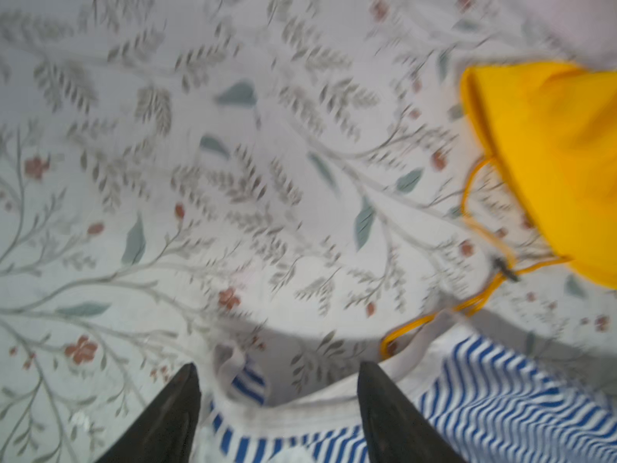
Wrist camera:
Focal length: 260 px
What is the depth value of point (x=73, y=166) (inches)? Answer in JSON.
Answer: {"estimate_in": 5.8}
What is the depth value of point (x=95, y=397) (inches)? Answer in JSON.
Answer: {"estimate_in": 5.7}
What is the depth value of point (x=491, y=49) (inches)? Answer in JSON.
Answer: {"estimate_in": 10.0}
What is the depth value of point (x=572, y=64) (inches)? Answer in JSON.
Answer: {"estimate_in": 10.1}
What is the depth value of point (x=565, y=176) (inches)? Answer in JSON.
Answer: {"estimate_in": 9.5}
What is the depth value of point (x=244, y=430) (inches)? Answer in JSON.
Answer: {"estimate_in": 5.8}
